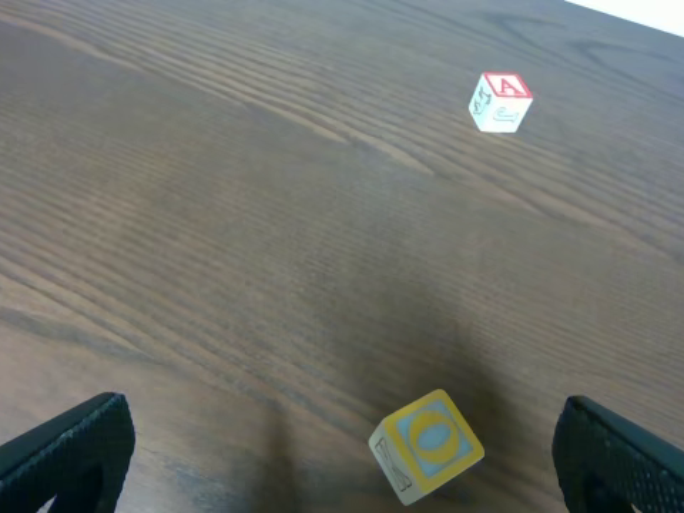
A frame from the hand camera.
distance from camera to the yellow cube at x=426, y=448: 0.170 meters
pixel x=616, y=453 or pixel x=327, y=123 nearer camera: Pixel x=616, y=453
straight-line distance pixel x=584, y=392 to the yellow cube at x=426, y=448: 0.106 meters
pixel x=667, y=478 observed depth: 0.064 meters
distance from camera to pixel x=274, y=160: 0.291 meters
